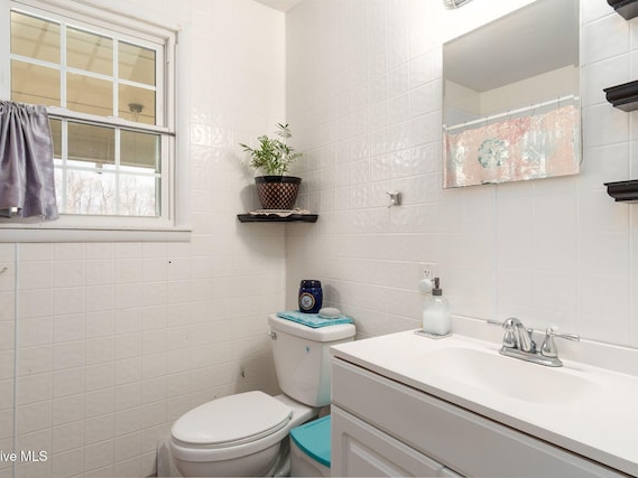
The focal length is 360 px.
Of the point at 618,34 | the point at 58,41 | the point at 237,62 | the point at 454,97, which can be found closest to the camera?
the point at 618,34

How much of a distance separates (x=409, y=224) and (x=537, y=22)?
75cm

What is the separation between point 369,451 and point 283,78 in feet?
6.60

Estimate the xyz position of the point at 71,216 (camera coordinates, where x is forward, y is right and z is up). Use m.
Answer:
(1.54, -1.09, 0.10)

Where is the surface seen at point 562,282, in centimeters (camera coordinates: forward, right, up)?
(106, 69, -12)

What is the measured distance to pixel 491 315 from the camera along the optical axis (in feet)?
3.98

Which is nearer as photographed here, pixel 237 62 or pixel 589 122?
pixel 589 122

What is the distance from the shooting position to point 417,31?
1440 mm

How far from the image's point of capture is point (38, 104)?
1478mm

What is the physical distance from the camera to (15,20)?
146 centimetres

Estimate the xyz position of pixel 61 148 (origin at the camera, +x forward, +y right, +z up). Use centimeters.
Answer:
(155, -114, 40)

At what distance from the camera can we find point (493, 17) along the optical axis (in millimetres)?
1216

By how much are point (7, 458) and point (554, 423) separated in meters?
1.86

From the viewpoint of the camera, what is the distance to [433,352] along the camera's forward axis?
1.12m

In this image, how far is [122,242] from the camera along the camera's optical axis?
5.35 feet

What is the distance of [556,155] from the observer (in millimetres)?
1059

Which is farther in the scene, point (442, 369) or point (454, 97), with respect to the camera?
point (454, 97)

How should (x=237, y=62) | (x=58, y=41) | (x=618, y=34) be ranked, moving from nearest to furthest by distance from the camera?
(x=618, y=34) → (x=58, y=41) → (x=237, y=62)

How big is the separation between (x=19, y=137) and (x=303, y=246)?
1.36 m

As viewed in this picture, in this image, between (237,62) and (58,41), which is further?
(237,62)

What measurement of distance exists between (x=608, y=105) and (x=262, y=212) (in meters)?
1.40

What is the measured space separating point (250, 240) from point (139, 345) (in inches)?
30.4

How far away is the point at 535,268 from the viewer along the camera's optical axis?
1.11 meters
